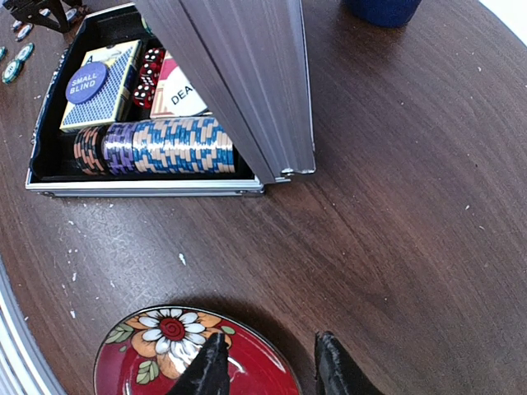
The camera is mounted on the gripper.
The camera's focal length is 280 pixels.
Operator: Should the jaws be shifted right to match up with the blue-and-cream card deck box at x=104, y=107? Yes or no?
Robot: no
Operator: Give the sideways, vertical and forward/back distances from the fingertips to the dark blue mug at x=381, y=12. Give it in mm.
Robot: right by 111, then up by 165, then forward by 212
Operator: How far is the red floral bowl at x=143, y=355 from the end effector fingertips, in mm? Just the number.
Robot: 134
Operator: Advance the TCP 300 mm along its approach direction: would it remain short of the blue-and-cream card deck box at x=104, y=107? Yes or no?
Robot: no
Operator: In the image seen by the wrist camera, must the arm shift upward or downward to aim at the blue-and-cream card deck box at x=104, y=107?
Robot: up
